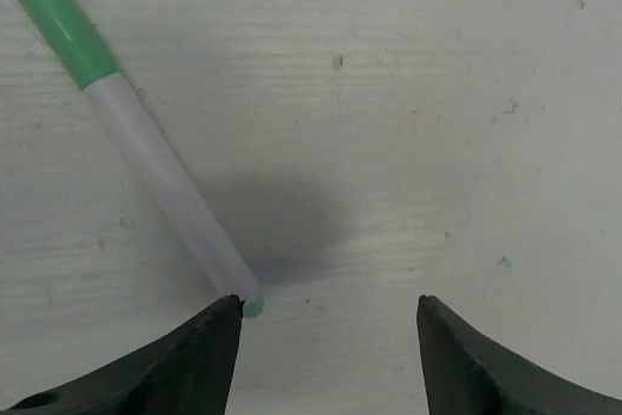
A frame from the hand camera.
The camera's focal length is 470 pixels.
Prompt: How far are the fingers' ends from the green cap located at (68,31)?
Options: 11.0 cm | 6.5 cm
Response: 11.0 cm

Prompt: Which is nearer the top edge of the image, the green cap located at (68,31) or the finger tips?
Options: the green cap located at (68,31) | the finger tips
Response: the green cap located at (68,31)

